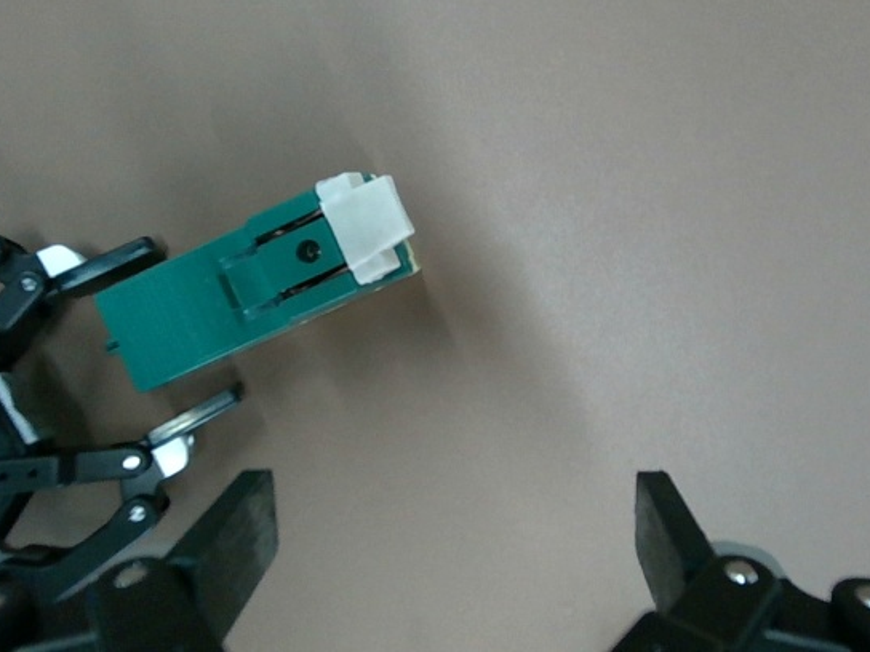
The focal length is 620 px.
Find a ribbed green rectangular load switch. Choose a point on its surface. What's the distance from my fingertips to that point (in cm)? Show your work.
Where the fingertips would meet: at (454, 495), depth ≈ 16.4 cm
Ribbed green rectangular load switch: at (325, 248), depth ≈ 22.6 cm
Ahead = object depth - fingertip depth = 22.6 - 16.4 = 6.2 cm
Right of the fingertips ≈ -5.1 cm
Down from the fingertips ≈ -6.8 cm
Distance = sqrt(ahead^2 + right^2 + down^2) = sqrt(6.2^2 + (-5.1)^2 + (-6.8)^2) = 10.5 cm
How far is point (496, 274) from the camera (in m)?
0.275
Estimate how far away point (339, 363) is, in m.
0.275
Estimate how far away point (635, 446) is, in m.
0.279
